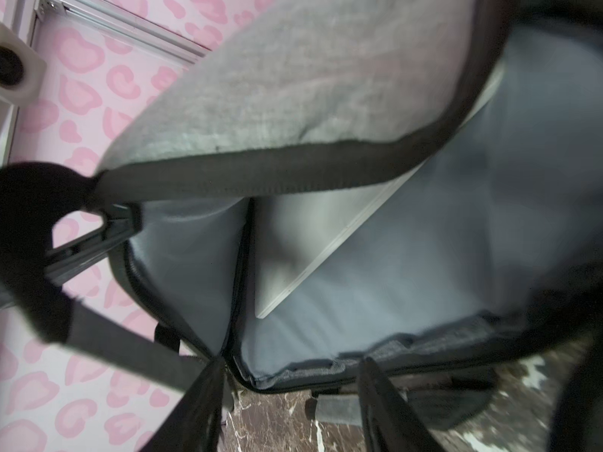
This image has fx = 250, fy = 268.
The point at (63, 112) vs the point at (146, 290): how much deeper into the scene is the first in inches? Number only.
10.9
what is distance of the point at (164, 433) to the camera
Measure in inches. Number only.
2.3
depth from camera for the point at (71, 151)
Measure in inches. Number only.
16.7
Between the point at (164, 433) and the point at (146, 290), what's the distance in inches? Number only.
4.0
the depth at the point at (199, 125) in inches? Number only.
3.3
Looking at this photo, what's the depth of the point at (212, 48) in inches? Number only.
20.3
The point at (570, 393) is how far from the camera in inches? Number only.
4.7
